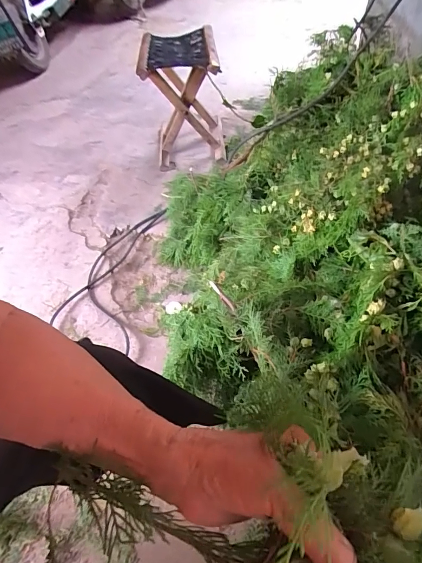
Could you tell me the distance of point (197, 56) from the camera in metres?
1.080

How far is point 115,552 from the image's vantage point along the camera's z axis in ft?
1.968

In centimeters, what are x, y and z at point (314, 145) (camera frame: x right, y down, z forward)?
(22.8, -29.9, 80.7)

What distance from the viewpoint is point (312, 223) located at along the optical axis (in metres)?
0.724

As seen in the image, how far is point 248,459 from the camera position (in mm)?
209

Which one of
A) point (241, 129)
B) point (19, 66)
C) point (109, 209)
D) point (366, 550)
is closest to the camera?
point (366, 550)

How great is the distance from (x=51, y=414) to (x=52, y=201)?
42.86 inches

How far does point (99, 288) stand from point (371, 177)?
699 mm

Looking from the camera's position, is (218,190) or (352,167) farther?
(218,190)

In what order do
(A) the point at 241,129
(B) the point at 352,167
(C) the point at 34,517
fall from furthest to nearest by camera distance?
(A) the point at 241,129 → (B) the point at 352,167 → (C) the point at 34,517

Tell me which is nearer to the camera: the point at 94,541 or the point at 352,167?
the point at 94,541

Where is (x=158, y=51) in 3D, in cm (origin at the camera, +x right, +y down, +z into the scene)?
(-16.0, -70.1, 114.6)

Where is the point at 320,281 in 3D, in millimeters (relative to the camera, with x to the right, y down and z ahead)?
(218, 0, 717)

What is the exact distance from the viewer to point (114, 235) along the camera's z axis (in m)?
1.106

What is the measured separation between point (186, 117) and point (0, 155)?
75.4 centimetres

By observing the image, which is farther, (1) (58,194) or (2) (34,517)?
(1) (58,194)

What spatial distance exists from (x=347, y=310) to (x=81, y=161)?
114.0cm

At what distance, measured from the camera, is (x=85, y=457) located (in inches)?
10.21

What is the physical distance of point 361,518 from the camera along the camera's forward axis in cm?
19.2

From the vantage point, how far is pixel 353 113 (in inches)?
31.31

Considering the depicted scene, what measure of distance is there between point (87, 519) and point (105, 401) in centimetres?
52.1

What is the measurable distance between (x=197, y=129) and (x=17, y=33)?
3.352 ft

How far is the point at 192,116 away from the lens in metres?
1.270
